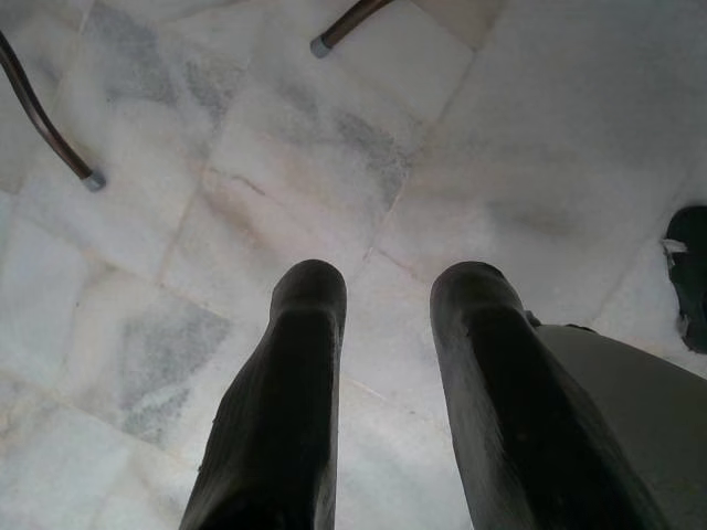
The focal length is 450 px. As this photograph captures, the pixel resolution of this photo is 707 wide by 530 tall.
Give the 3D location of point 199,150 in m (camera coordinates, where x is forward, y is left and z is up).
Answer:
(0.639, 0.226, 0.162)

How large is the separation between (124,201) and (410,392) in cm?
50.0

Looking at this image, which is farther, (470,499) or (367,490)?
(367,490)

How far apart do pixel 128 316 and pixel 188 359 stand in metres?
0.112

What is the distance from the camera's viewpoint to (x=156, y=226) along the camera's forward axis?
656mm

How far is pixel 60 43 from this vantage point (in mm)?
656

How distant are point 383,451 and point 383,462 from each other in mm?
17

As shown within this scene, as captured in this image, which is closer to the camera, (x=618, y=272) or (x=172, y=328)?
(x=618, y=272)

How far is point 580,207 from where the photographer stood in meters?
0.579

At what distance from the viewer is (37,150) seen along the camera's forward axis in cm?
67.2

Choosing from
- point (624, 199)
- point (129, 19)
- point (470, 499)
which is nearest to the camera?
point (470, 499)

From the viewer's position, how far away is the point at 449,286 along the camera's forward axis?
9.1 centimetres

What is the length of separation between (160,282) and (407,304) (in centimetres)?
36.3

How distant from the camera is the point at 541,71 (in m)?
0.584

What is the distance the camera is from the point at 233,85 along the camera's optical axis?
632 millimetres

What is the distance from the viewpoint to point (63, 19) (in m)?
0.652

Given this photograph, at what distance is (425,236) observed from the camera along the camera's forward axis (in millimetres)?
607

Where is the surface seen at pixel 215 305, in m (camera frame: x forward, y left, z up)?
(0.655, 0.207, -0.060)

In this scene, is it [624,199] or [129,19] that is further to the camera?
[129,19]

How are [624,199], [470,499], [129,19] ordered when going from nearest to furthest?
1. [470,499]
2. [624,199]
3. [129,19]

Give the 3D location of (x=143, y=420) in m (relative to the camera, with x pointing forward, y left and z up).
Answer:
(0.688, 0.330, -0.240)

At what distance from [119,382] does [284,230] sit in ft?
1.161

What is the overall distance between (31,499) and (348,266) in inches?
25.55
